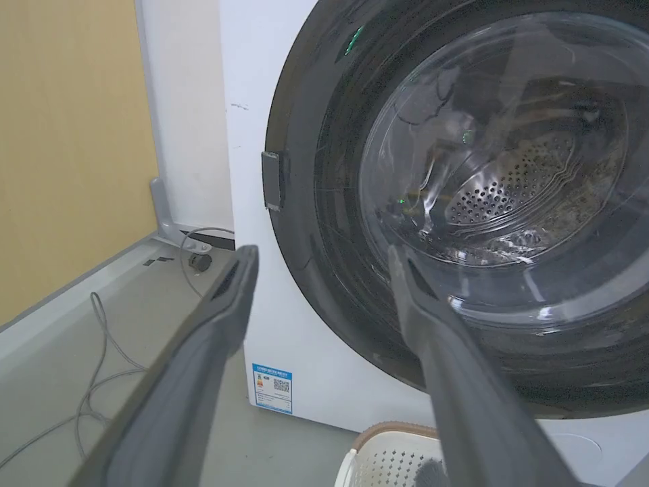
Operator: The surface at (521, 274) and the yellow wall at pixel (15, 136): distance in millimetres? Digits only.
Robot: 919
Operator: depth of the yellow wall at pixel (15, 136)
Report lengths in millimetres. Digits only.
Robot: 634
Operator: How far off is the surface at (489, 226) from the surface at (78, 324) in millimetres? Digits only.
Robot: 939
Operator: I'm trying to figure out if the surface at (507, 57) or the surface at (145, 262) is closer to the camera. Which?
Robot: surface at (507, 57)
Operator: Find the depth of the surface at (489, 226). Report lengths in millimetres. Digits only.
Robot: 387
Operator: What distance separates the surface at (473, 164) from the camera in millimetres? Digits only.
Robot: 357
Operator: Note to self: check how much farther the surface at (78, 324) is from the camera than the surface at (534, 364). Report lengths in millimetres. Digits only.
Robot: 445
